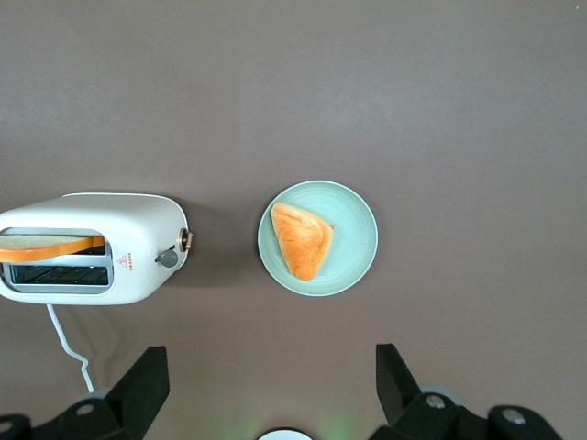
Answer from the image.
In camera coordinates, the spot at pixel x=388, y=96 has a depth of 0.565 metres.
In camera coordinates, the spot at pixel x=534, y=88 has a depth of 0.562 metres.
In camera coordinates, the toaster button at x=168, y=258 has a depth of 0.475 metres.
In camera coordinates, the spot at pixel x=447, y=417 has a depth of 0.088 metres.
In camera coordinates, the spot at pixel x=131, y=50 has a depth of 0.551 metres.
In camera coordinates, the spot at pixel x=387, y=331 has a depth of 0.644 metres.
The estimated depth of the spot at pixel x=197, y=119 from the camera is 0.572 metres.
